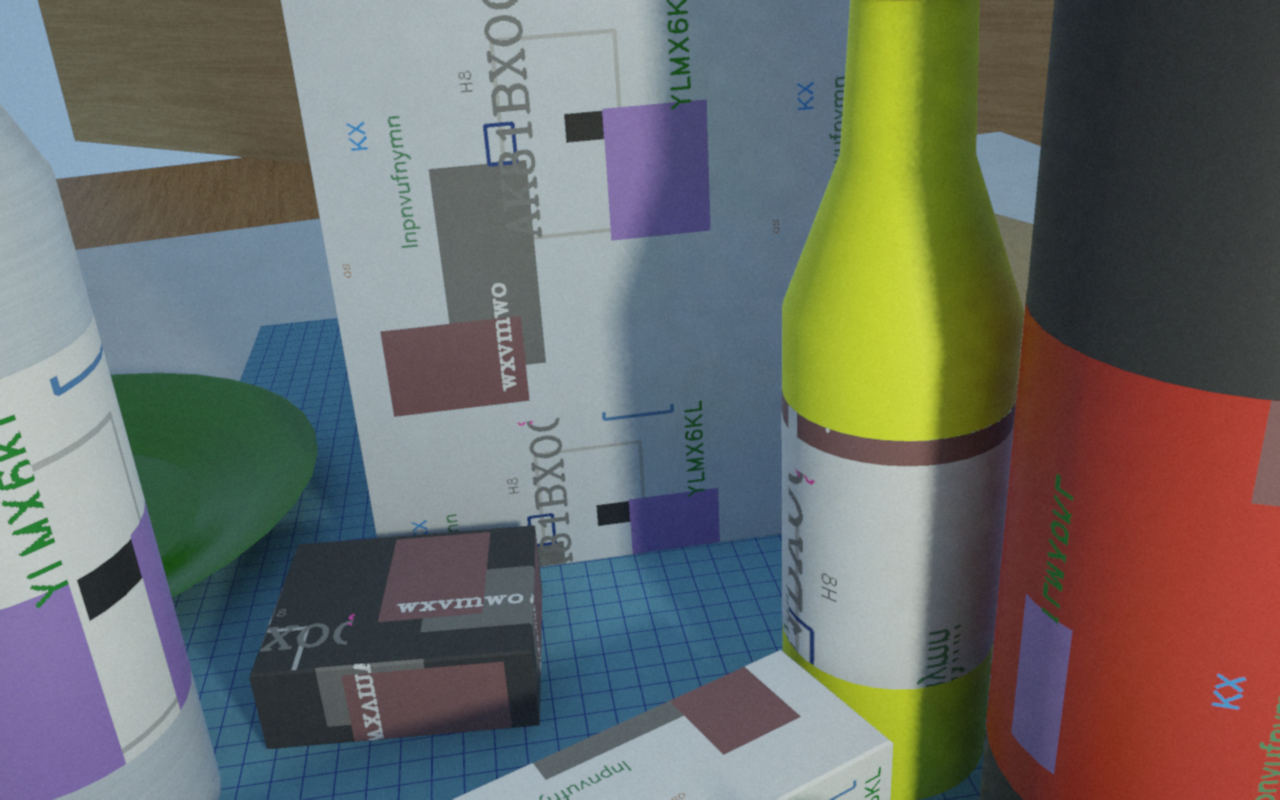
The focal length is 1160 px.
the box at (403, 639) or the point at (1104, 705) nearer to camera point at (1104, 705)
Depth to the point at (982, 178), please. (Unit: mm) 275
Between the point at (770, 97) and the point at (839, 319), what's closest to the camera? point at (839, 319)
